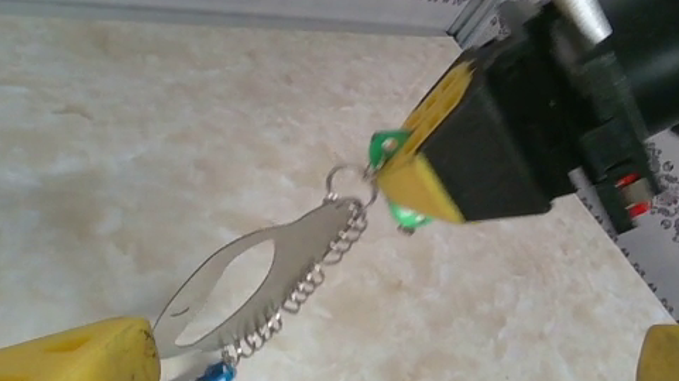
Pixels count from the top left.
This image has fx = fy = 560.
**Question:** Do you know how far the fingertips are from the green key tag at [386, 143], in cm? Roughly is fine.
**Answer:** I'd put it at 15 cm.

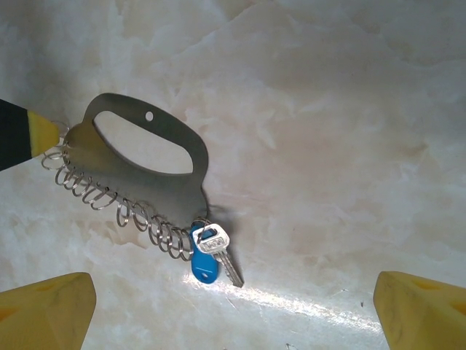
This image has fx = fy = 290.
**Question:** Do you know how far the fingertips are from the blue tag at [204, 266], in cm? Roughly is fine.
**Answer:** I'd put it at 12 cm.

